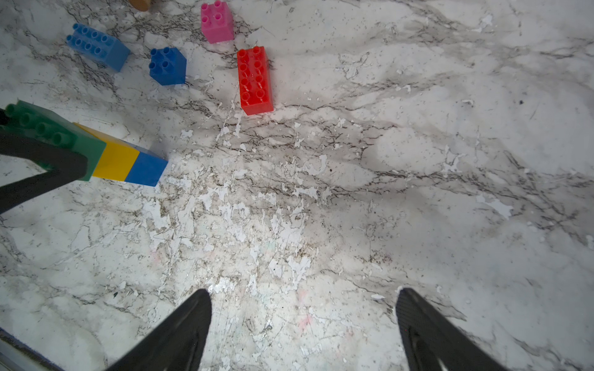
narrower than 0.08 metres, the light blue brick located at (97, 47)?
Yes.

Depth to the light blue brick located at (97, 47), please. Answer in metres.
That's 0.25 metres.

